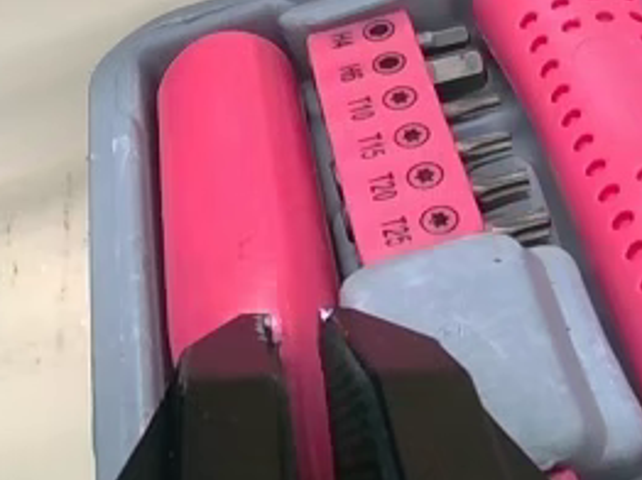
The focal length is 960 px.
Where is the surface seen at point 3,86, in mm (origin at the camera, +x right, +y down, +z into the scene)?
(-65, -31, 190)

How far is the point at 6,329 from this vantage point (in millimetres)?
151

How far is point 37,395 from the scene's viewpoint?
0.466ft

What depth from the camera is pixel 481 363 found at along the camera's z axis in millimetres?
110

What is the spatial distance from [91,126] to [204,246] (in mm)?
36

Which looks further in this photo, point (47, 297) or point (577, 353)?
point (47, 297)

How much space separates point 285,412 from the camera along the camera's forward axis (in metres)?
0.08

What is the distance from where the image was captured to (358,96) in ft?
0.47

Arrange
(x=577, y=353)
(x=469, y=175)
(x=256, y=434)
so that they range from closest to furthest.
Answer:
(x=256, y=434), (x=577, y=353), (x=469, y=175)

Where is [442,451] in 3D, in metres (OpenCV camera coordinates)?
(0.009, 0.016, 0.073)

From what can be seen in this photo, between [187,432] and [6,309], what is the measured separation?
0.298 feet

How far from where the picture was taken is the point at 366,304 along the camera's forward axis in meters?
0.12

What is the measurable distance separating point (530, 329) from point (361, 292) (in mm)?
20

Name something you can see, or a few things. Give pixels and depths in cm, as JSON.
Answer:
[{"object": "pink handle", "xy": [238, 238], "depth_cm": 12.3}]

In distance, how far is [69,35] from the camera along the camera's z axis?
0.640ft

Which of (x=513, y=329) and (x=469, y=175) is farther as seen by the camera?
(x=469, y=175)

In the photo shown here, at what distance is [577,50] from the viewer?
0.14 meters

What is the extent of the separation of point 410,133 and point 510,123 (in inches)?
0.64
